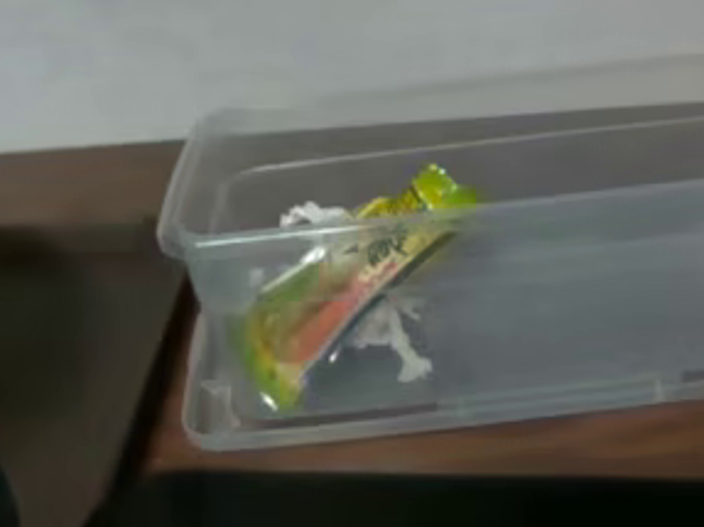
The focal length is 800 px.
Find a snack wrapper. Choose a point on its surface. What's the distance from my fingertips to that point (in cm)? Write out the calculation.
Where the fingertips would meet: pixel (388, 521), depth ≈ 9.5 cm
Snack wrapper: pixel (312, 302), depth ≈ 33.4 cm
Forward = object depth - fingertip depth = 33.4 - 9.5 = 23.9 cm
Right of the fingertips ≈ -3.2 cm
Down from the fingertips ≈ -0.4 cm
Total distance = sqrt(forward^2 + right^2 + down^2) = sqrt(23.9^2 + (-3.2)^2 + (-0.4)^2) = 24.1 cm
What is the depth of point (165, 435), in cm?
34.1
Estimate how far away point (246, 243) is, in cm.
30.2
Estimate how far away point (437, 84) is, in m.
0.590
